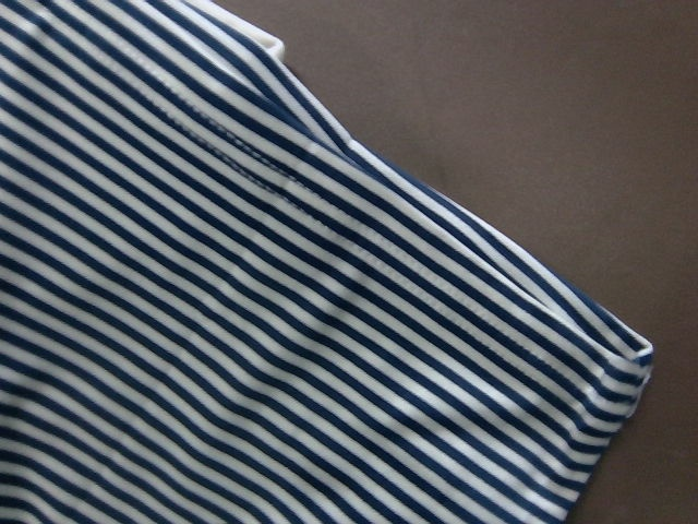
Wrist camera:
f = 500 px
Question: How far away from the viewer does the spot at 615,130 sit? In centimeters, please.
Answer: ~15.7 centimeters

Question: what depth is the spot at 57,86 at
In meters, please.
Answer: ~0.152 meters

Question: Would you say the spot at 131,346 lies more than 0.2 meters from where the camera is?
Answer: nope

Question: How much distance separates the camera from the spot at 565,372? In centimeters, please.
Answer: ~15.3 centimeters

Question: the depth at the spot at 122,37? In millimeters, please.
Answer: ~150 millimeters

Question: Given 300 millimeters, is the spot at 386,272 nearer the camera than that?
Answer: yep

